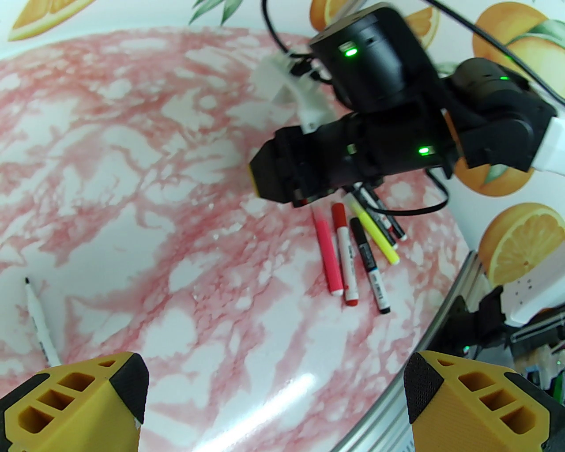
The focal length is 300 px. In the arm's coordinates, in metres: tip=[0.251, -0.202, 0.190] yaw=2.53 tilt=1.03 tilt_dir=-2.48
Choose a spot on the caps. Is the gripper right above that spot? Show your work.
Caps: at (339, 214)
Spot straight below the gripper: (170, 366)
Error right in the picture ≈ 0.205 m
Error up in the picture ≈ 0.202 m
Picture right, in the arm's axes = (cos(yaw), sin(yaw)) = (cos(2.53), sin(2.53)) = (-0.819, 0.574)
Picture up, in the arm's axes = (-sin(yaw), cos(yaw)) = (-0.574, -0.819)
Move = error right * picture right + error up * picture up = 0.205 * (-0.819, 0.574) + 0.202 * (-0.574, -0.819) = (-0.284, -0.048) m
Target = tip + move = (0.251, -0.202) + (-0.284, -0.048) = (-0.033, -0.250) m
Length of the move = sqrt((-0.284)^2 + (-0.048)^2) = 0.288 m
Lined up (within 0.02 m)? 0.288 >= 0.02, so no
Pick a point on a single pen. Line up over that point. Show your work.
Single pen: at (40, 325)
Spot straight below the gripper: (170, 366)
Error right in the picture ≈ -0.126 m
Error up in the picture ≈ 0.013 m
Picture right, in the arm's axes = (cos(yaw), sin(yaw)) = (cos(2.53), sin(2.53)) = (-0.819, 0.574)
Picture up, in the arm's axes = (-sin(yaw), cos(yaw)) = (-0.574, -0.819)
Move = error right * picture right + error up * picture up = -0.126 * (-0.819, 0.574) + 0.013 * (-0.574, -0.819) = (0.096, -0.083) m
Target = tip + move = (0.251, -0.202) + (0.096, -0.083) = (0.347, -0.285) m
Length of the move = sqrt(0.096^2 + (-0.083)^2) = 0.127 m
Already lined up (within 0.02 m)? 0.127 >= 0.02, so no
